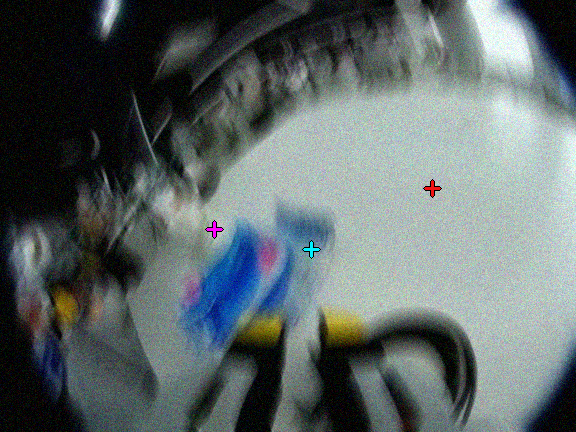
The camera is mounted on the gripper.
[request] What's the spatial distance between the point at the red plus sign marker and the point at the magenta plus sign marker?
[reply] 32.8 centimeters.
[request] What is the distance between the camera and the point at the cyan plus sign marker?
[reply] 18.7 centimeters.
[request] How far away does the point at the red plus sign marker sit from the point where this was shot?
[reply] 18.8 centimeters.
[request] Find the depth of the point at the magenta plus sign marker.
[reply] 29.9 centimeters.
